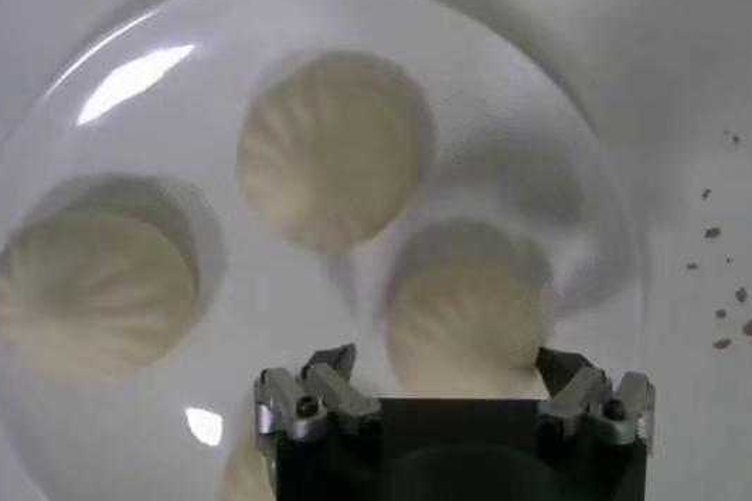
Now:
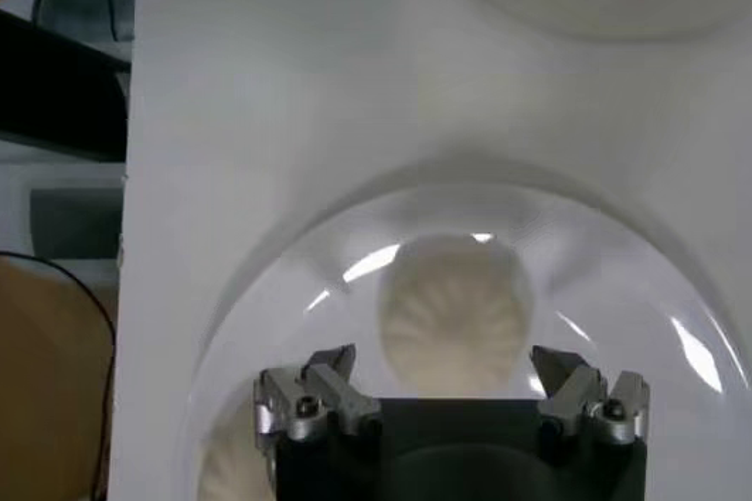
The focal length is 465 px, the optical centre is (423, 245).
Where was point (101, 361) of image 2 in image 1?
hidden
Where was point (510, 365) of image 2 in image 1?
[395, 231]
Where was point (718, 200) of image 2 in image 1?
[674, 88]
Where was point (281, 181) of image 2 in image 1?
out of view
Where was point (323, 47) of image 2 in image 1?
out of view
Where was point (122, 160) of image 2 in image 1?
out of view
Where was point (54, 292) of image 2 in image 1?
out of view
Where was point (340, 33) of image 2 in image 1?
out of view
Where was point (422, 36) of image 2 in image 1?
out of view
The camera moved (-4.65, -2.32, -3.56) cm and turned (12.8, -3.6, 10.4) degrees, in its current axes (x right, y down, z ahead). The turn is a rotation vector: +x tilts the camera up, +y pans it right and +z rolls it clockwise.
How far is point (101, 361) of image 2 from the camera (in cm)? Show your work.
Same point in image 1: hidden, so can't triangulate
Estimated depth ≈ 101.4 cm
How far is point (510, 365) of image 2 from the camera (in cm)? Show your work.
Same point in image 1: (395, 231)
Lens distortion: small
Without the rotation = (395, 231) rotated by (-12.8, 3.6, -10.4) degrees = (431, 338)
Parallax in x = 431 - 510 = -79 px
Pixels from centre = 431 - 423 = 8 px
Depth = (focal length × move right - pixels from centre × move ahead) / parallax = (465 × (-4.65) - 8 × (-3.56)) / (-79) = (-2162.25 - (-28.48)) / (-79) = -2133.77 / (-79) = 27.0 cm
